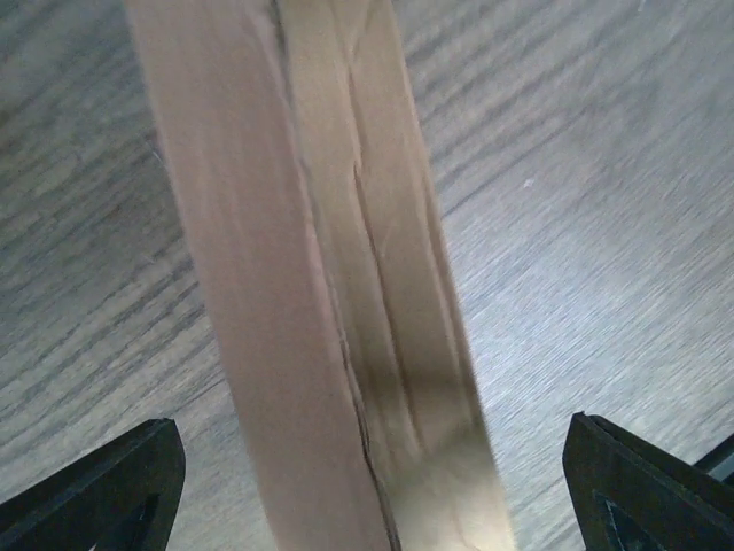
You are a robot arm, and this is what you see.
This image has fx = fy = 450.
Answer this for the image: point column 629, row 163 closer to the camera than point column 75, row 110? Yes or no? No
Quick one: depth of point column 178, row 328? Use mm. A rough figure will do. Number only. 188
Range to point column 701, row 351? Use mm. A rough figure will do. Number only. 216
